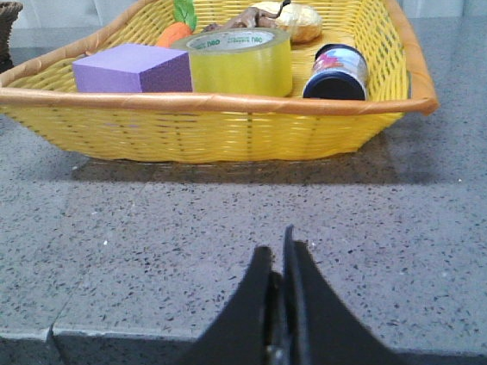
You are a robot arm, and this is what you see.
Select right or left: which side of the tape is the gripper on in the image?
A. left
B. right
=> B. right
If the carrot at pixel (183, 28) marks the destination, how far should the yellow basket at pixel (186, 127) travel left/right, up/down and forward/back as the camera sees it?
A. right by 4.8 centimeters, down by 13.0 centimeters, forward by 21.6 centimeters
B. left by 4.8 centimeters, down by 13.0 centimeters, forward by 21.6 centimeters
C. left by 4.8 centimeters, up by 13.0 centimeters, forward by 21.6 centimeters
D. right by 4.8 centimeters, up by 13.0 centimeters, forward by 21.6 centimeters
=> C. left by 4.8 centimeters, up by 13.0 centimeters, forward by 21.6 centimeters
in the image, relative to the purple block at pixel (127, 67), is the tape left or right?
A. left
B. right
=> B. right
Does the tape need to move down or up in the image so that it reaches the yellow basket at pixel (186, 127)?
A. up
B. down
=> B. down
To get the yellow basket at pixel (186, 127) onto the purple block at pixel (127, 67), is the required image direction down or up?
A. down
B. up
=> B. up
